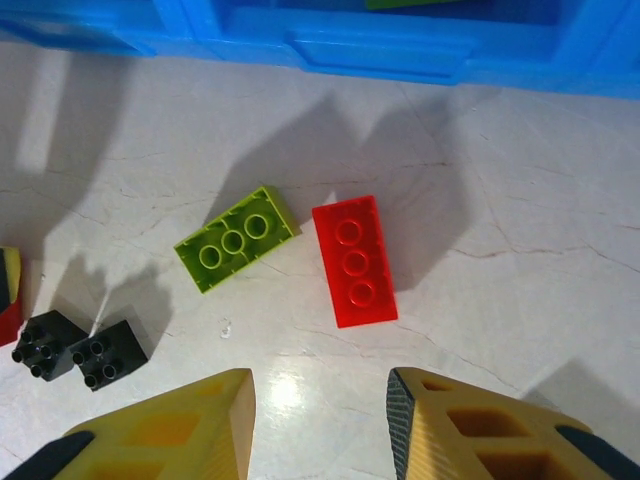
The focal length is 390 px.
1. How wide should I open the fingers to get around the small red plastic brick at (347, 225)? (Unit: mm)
31 millimeters or so.
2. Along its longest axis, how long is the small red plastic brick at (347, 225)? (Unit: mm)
It measures roughly 63 millimeters.
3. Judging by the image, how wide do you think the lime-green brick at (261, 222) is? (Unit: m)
Around 0.030 meters, I'd say.
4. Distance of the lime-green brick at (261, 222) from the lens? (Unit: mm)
Its depth is about 213 millimeters.
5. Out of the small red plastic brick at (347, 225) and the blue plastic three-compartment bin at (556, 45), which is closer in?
The blue plastic three-compartment bin.
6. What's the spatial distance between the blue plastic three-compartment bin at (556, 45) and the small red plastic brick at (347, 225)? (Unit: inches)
That's roughly 4.4 inches.
